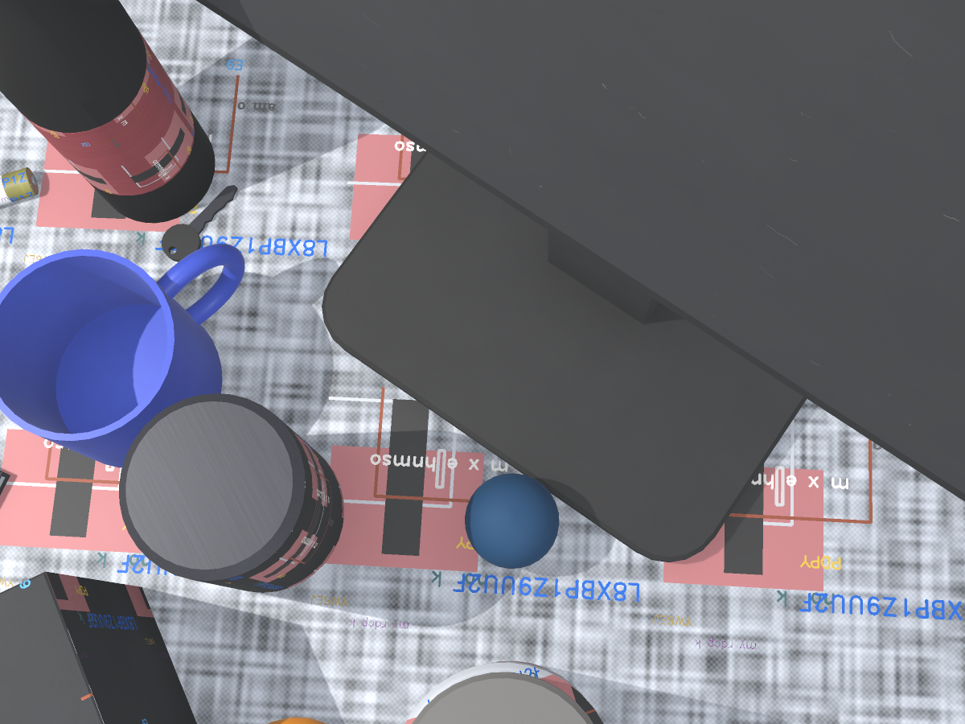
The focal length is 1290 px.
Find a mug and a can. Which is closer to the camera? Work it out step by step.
Mug: pixel (107, 345), depth ≈ 62.7 cm
Can: pixel (230, 495), depth ≈ 50.0 cm
Comparison: 50.0 < 62.7
Closer: can
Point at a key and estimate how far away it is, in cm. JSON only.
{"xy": [190, 232], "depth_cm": 63.8}
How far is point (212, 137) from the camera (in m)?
0.653
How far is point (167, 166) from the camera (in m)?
0.594
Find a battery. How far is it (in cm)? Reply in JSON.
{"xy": [18, 186], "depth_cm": 63.7}
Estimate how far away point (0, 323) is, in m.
0.556
